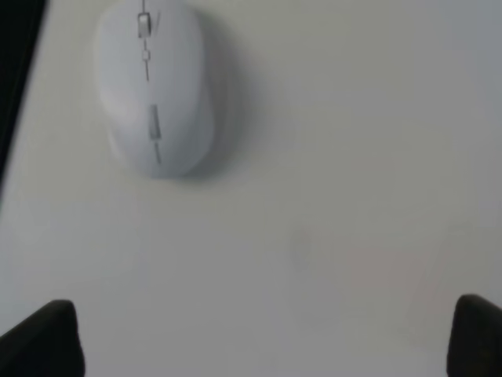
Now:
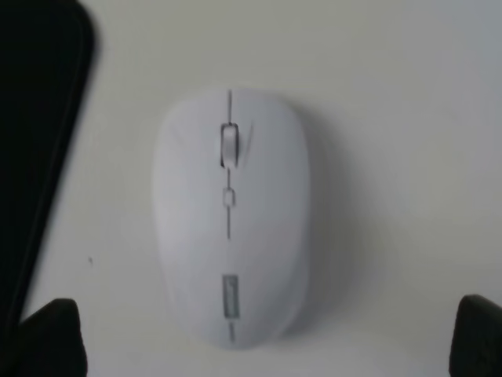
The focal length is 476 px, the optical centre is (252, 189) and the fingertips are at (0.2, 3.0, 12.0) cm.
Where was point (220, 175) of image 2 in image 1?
[138, 43]
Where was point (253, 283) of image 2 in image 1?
[169, 110]
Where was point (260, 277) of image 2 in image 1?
[175, 108]
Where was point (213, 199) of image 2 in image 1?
[135, 58]
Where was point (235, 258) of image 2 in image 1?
[153, 92]
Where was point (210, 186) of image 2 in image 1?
[132, 50]
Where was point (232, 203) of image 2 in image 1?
[148, 58]
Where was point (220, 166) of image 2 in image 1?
[138, 38]
